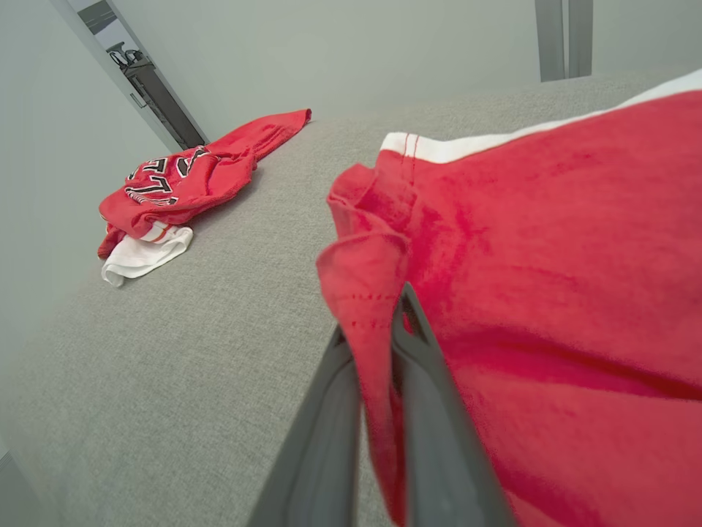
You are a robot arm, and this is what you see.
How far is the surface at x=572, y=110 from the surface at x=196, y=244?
I'd say 34.6 cm.

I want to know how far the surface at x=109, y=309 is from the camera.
The camera is 35.3 cm from the surface at x=109, y=309.

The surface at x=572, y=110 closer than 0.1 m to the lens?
no

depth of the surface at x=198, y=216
Roughly 40.2 cm from the viewpoint.

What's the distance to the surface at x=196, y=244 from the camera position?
Its depth is about 35.7 cm.

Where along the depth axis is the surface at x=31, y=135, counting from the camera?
71.4 cm from the camera.

